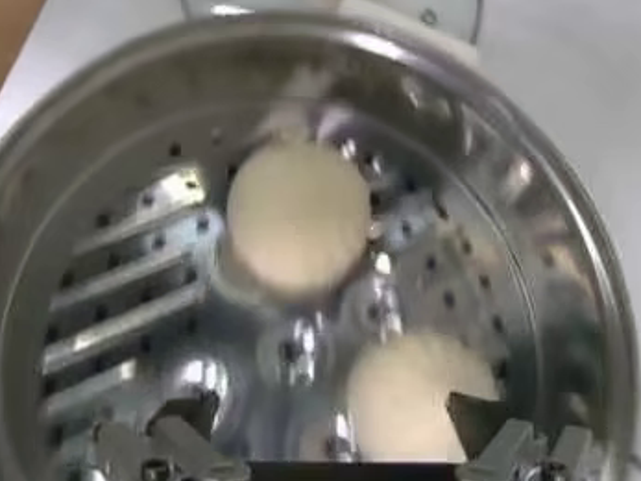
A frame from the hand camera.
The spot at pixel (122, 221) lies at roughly 12.6 inches from the camera.
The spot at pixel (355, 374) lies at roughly 12.0 inches from the camera.
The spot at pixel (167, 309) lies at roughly 12.2 inches from the camera.
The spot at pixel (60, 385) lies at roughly 11.4 inches from the camera.
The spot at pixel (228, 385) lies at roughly 12.0 inches from the camera.
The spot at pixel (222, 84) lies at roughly 12.6 inches from the camera.
